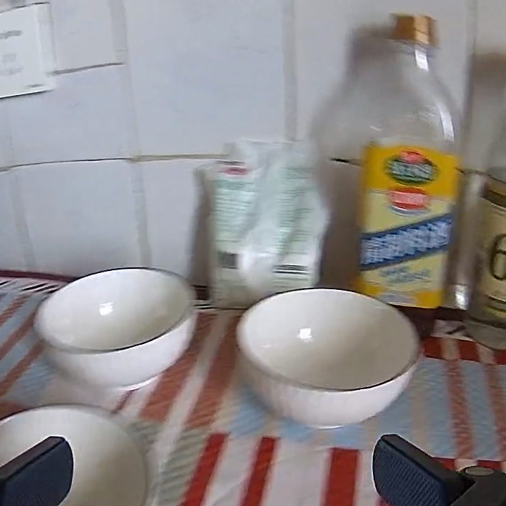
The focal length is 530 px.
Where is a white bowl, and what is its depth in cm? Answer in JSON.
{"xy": [328, 357], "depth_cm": 38.1}
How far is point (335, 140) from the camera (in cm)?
42.7
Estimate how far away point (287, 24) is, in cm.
38.3
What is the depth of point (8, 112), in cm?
48.7
